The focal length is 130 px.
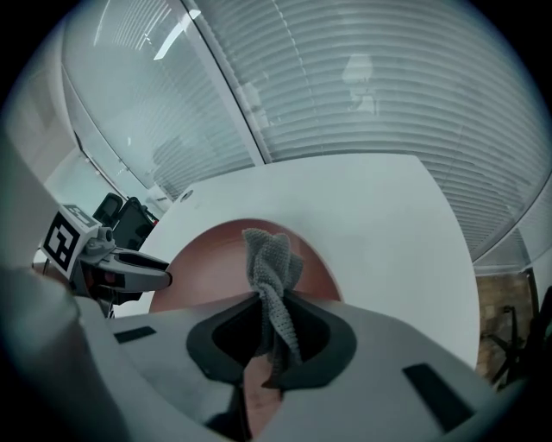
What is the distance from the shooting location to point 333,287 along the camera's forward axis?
0.313 feet

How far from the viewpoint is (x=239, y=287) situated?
0.149 m

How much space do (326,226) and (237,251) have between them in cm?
12.4

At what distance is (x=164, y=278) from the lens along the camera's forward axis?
0.482 ft

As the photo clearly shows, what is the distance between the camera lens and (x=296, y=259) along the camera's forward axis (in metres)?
0.111

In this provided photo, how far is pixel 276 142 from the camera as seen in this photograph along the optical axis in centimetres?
30.6

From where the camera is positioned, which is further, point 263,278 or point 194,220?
point 194,220

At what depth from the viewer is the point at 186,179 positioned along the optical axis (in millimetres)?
556

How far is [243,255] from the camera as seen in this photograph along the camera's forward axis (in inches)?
6.73

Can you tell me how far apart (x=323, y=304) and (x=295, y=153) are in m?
0.339

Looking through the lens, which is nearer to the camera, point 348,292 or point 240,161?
point 348,292

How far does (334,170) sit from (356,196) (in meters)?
0.080

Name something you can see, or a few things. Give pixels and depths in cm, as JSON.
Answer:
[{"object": "plate", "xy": [208, 260], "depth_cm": 18.2}, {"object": "grey knitted cloth", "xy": [272, 263], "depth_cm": 10.1}]

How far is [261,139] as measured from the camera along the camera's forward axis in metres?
0.310

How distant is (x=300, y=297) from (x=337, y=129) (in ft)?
1.048

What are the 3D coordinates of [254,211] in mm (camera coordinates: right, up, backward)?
(-38, 21, -231)

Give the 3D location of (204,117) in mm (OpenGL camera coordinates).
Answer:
(-203, 306, -289)

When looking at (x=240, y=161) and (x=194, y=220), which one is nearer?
(x=194, y=220)
